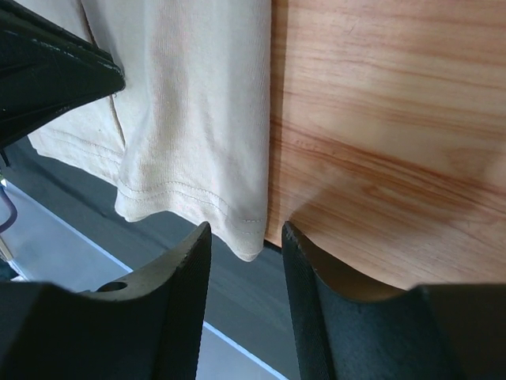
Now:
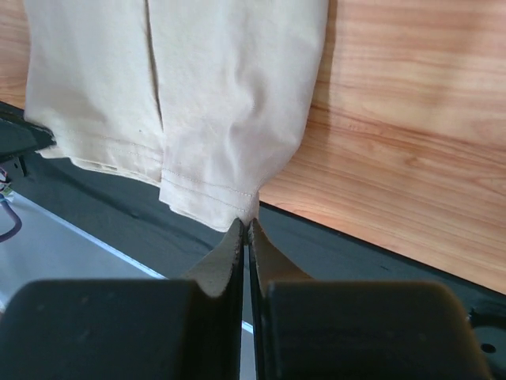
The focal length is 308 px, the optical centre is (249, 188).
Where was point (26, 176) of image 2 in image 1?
[8, 166]
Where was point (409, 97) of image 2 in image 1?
[364, 112]
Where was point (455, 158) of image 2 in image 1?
[423, 192]
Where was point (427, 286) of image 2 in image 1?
on the gripper
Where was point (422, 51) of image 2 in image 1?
[377, 52]
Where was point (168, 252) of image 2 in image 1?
[138, 253]
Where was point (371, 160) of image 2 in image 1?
[325, 183]
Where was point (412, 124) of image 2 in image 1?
[369, 146]
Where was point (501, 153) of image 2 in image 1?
[481, 191]
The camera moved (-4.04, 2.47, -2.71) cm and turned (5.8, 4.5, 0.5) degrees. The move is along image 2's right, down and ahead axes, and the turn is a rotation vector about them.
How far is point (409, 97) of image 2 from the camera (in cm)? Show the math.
Same point in image 1: (364, 112)
Lens distortion: small
Without the rotation = (364, 112) rotated by (-5.8, -4.5, -0.5) degrees = (335, 145)
Parallax in x = 335 - 409 = -74 px
Pixels from centre = 335 - 249 = 86 px
Depth = (focal length * move right - pixels from centre * move ahead) / parallax = (308 * (-4.04) - 86 * (-2.71)) / (-74) = (-1244.32 - (-233.06)) / (-74) = -1011.26 / (-74) = 13.7 cm
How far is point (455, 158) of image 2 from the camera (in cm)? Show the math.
Same point in image 1: (423, 192)
Lens distortion: small
Without the rotation = (423, 192) rotated by (-5.8, -4.5, -0.5) degrees = (393, 221)
Parallax in y = 221 - 158 = 63 px
Pixels from centre = 221 - 188 = 33 px
Depth = (focal length * move down - pixels from centre * move ahead) / parallax = (308 * 2.47 - 33 * (-2.71)) / 63 = (760.76 - (-89.43)) / 63 = 850.19 / 63 = 13.5 cm
